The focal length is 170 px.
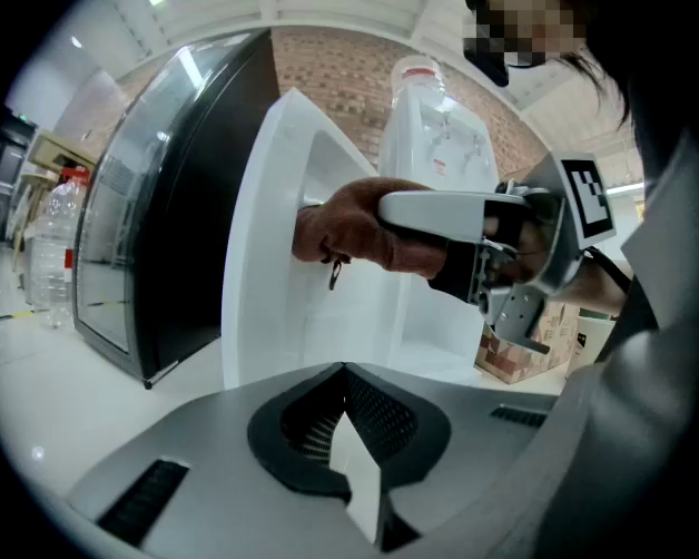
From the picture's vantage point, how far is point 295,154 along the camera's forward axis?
3.86 inches

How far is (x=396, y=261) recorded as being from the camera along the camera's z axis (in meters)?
0.128

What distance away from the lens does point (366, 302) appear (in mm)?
276

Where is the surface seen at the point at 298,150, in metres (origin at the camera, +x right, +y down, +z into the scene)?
(-0.036, -0.092, 0.100)

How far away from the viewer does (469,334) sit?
15.89 inches

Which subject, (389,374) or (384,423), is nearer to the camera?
(384,423)

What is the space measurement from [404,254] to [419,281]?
0.455 m

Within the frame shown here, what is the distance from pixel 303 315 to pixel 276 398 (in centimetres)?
10.5

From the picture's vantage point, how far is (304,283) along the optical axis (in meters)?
0.161

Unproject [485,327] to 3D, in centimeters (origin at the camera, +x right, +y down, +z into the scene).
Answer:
(49.2, 17.5, 49.8)

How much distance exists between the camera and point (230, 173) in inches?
15.11

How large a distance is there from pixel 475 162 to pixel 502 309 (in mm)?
522

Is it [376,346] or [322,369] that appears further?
[376,346]

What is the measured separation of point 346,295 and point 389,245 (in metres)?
0.117

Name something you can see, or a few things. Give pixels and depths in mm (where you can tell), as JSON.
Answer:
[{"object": "cloth", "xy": [348, 234], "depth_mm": 127}, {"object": "black glass-door cabinet", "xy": [169, 218]}]

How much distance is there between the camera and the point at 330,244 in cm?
13.0

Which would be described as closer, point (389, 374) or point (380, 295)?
point (389, 374)

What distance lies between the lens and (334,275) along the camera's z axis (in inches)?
7.78
